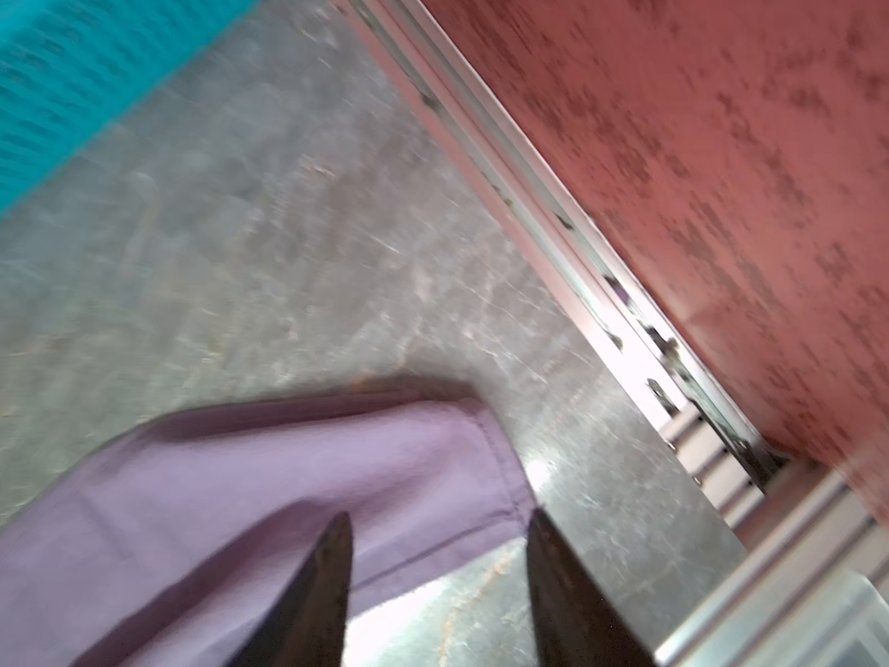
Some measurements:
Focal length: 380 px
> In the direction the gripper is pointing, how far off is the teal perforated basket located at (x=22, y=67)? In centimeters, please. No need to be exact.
15cm.
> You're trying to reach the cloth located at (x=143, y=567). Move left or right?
Left.
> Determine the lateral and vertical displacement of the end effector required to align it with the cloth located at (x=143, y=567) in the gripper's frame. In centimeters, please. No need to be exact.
Left 19cm; down 16cm.
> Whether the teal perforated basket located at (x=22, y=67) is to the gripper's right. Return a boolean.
False
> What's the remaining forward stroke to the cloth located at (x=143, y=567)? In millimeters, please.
92mm.
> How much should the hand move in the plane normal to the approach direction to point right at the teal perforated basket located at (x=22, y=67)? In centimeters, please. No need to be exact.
Left 20cm; up 11cm.
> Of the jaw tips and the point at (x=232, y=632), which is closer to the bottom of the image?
The point at (x=232, y=632).
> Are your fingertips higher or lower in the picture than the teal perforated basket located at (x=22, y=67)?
Lower.
